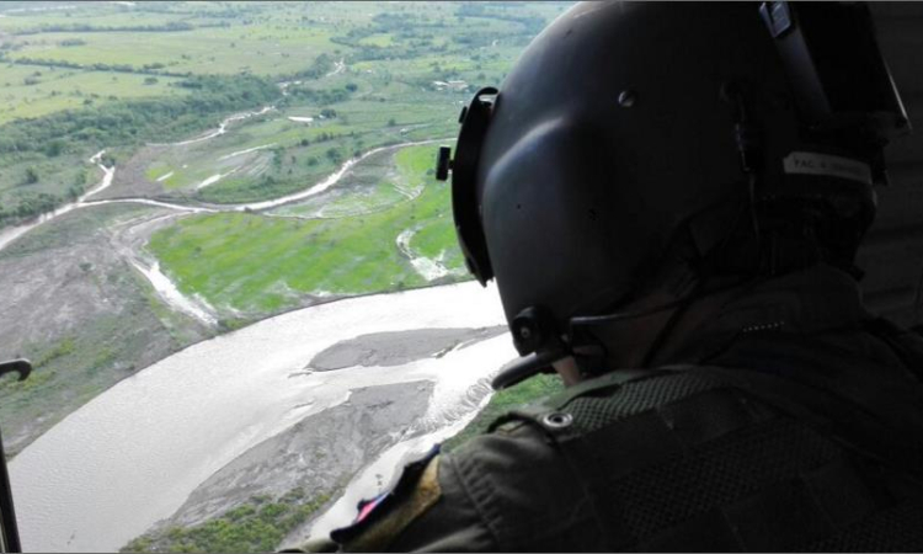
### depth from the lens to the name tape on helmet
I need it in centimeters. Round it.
93 centimeters.

